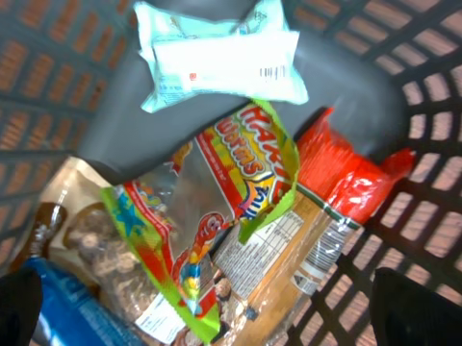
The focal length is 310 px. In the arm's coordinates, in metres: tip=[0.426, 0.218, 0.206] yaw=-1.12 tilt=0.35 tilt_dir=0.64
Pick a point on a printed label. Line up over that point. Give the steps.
Printed label: at (160, 322)
Going straight down, the gripper lands at: (212, 202)
Error right in the image ≈ -0.042 m
Error up in the image ≈ -0.104 m
Image right, in the arm's axes = (cos(yaw), sin(yaw)) = (cos(-1.12), sin(-1.12)) = (0.436, -0.900)
Image up, in the arm's axes = (-sin(yaw), cos(yaw)) = (0.900, 0.436)
Move = error right · image right + error up · image up = -0.042 · (0.436, -0.900) + (-0.104) · (0.900, 0.436) = (-0.112, -0.008) m
New position = tip + move = (0.426, 0.218) + (-0.112, -0.008) = (0.314, 0.210) m
Length of the move = √((-0.112)² + (-0.008)²) = 0.112 m
Lined up before moving (within 0.02 m)? 0.112 ≥ 0.02, so no
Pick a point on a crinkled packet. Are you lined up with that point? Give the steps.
Crinkled packet: at (220, 187)
Going straight down, the gripper lands at: (212, 202)
Error right in the image ≈ 0.006 m
Error up in the image ≈ 0.010 m
Image right, in the arm's axes = (cos(yaw), sin(yaw)) = (cos(-1.12), sin(-1.12)) = (0.436, -0.900)
Image up, in the arm's axes = (-sin(yaw), cos(yaw)) = (0.900, 0.436)
Move = error right · image right + error up · image up = 0.006 · (0.436, -0.900) + 0.010 · (0.900, 0.436) = (0.012, -0.001) m
New position = tip + move = (0.426, 0.218) + (0.012, -0.001) = (0.438, 0.217) m
Length of the move = √(0.012² + (-0.001)²) = 0.012 m
Lined up (within 0.02 m)? 0.012 < 0.02, so yes
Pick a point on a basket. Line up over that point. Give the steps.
Basket: at (4, 62)
Going straight down, the gripper lands at: (212, 202)
Error right in the image ≈ -0.101 m
Error up in the image ≈ 0.081 m
Image right, in the arm's axes = (cos(yaw), sin(yaw)) = (cos(-1.12), sin(-1.12)) = (0.436, -0.900)
Image up, in the arm's axes = (-sin(yaw), cos(yaw)) = (0.900, 0.436)
Move = error right · image right + error up · image up = -0.101 · (0.436, -0.900) + 0.081 · (0.900, 0.436) = (0.029, 0.126) m
New position = tip + move = (0.426, 0.218) + (0.029, 0.126) = (0.455, 0.344) m
Length of the move = √(0.029² + 0.126²) = 0.129 m
Lined up before moving (within 0.02 m)? 0.129 ≥ 0.02, so no
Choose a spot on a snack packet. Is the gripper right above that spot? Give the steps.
Snack packet: at (165, 27)
Going straight down, the gripper lands at: (212, 202)
Error right in the image ≈ -0.035 m
Error up in the image ≈ 0.123 m
Image right, in the arm's axes = (cos(yaw), sin(yaw)) = (cos(-1.12), sin(-1.12)) = (0.436, -0.900)
Image up, in the arm's axes = (-sin(yaw), cos(yaw)) = (0.900, 0.436)
Move = error right · image right + error up · image up = -0.035 · (0.436, -0.900) + 0.123 · (0.900, 0.436) = (0.095, 0.085) m
New position = tip + move = (0.426, 0.218) + (0.095, 0.085) = (0.521, 0.303) m
Length of the move = √(0.095² + 0.085²) = 0.127 m
Lined up (within 0.02 m)? 0.127 ≥ 0.02, so no
